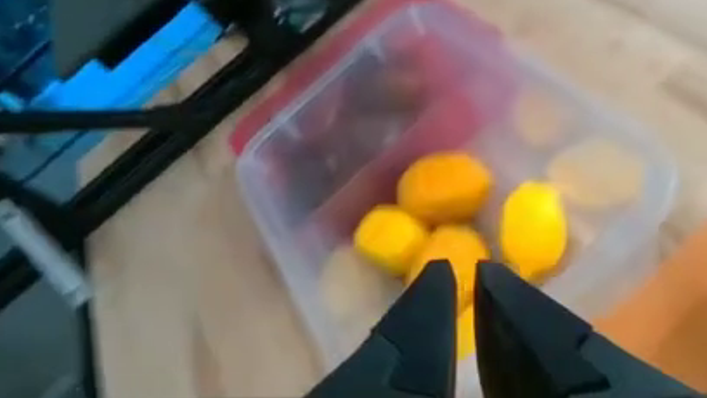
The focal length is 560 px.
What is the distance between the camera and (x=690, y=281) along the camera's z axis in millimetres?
332

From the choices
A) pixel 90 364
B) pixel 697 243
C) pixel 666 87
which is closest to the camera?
pixel 697 243

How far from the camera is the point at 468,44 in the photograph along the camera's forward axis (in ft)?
1.154

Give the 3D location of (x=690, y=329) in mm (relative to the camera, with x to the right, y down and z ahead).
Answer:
(210, 82, 327)

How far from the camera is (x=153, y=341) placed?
0.600m

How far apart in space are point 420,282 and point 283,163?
0.345 m

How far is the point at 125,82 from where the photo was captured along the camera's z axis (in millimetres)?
1018

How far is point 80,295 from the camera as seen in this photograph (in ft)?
2.334

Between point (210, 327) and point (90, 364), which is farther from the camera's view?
point (90, 364)

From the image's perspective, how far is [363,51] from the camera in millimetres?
410

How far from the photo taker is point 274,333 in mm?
516

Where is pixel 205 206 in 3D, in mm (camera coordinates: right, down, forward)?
(-169, 9, 674)

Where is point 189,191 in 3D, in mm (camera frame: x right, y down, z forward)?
(-196, -10, 709)

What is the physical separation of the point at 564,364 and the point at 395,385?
20 millimetres

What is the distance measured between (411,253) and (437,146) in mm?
103

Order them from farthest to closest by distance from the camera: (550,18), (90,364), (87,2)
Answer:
(87,2), (90,364), (550,18)

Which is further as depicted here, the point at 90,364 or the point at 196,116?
the point at 196,116

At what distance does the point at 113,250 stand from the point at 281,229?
45.0 cm

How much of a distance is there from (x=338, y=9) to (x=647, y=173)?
0.558 metres

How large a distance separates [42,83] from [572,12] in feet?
11.190

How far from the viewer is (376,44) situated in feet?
1.344

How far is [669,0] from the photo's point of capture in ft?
1.515

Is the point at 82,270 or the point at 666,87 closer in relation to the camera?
the point at 666,87
